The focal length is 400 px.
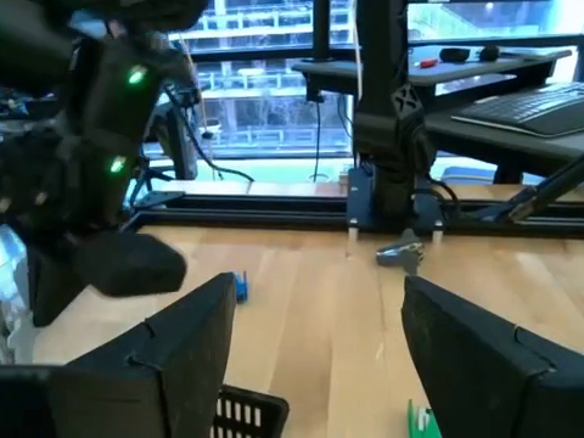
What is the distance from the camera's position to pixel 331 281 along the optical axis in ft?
1.46

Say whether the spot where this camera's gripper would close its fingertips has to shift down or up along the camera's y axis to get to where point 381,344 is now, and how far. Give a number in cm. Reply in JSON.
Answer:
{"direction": "down", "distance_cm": 9.4}

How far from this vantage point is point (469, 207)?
21.98 inches

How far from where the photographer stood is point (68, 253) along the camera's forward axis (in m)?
0.24

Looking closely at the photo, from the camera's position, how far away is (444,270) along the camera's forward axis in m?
0.46

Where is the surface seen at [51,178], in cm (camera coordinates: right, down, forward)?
(-13.8, -2.3, 22.0)

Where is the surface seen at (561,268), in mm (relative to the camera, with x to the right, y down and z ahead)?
(307, 56, 454)

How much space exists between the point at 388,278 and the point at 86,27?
1.206ft

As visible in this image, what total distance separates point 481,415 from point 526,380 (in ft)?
0.05

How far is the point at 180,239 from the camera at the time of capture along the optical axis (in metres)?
0.54

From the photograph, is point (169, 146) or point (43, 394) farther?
point (169, 146)

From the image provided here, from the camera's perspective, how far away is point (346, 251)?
1.654 feet

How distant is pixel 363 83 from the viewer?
464 millimetres

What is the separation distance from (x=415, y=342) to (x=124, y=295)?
6.99 inches

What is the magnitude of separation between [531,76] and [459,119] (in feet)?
1.50

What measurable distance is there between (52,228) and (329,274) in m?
0.30

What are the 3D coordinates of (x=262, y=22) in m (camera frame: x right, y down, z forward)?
(-0.211, -1.380, 2.761)

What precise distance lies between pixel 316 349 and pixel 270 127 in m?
2.85

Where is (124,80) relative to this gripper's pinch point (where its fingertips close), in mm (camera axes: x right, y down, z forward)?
(-107, -103, 122)

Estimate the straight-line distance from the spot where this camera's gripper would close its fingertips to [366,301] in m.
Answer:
0.32

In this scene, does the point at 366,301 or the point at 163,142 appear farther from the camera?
the point at 163,142

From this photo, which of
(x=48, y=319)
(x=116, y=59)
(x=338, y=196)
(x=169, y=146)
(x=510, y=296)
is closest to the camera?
(x=116, y=59)

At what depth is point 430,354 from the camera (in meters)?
0.09

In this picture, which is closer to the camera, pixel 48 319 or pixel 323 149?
pixel 48 319

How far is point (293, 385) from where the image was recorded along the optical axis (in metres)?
0.32

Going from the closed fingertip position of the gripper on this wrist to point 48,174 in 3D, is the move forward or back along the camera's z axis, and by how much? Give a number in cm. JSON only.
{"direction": "forward", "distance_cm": 11.0}

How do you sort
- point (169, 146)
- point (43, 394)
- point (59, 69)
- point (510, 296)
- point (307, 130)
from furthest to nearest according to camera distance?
point (307, 130) > point (169, 146) > point (510, 296) > point (59, 69) > point (43, 394)
